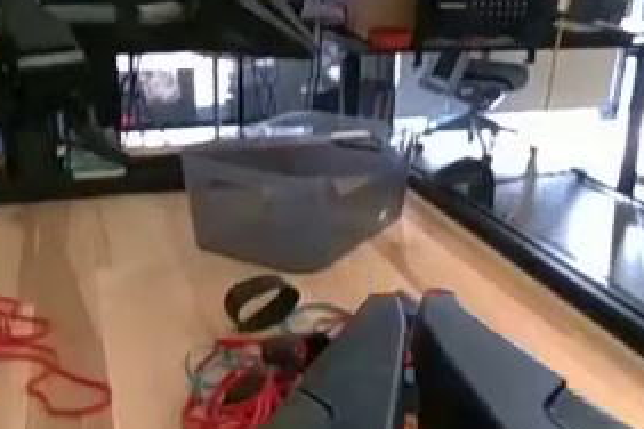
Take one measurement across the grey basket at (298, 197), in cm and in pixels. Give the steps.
True size ≈ 18.8 cm
Edge pixels: (193, 211), (402, 197)
Apparent size = sqrt((402 - 193)^2 + (211 - 197)^2) = 209 px
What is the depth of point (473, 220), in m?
0.666
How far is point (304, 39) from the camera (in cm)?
50.2
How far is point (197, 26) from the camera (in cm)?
49.1
